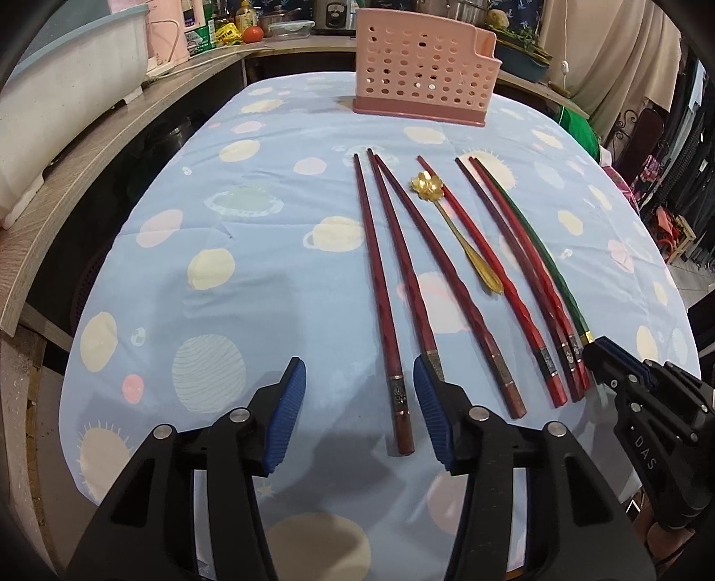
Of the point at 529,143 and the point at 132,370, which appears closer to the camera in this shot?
the point at 132,370

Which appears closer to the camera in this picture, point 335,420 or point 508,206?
point 335,420

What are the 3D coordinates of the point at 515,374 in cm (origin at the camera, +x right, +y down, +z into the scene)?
(9.1, 4.9, 13.6)

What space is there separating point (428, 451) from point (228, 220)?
202mm

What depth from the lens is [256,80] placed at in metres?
0.638

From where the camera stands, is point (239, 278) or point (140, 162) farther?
point (140, 162)

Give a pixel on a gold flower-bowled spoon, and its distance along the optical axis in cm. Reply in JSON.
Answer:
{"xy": [450, 223], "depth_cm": 19.6}

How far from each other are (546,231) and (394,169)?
15.0 cm

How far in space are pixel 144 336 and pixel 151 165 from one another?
1.759 feet

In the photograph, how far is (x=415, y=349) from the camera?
0.473ft

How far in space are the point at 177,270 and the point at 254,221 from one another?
68mm

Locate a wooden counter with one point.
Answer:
[89,147]

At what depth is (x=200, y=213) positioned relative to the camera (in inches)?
7.59

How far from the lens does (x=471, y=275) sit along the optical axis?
0.562 ft

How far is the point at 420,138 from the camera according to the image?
0.877 feet

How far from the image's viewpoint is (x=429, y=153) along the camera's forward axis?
250mm

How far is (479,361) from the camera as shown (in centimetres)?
14.1

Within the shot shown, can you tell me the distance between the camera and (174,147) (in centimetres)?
44.3

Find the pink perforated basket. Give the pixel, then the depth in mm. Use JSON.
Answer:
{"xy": [419, 68], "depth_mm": 243}

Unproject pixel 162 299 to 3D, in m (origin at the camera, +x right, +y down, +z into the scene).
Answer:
(-0.132, 0.006, 0.151)
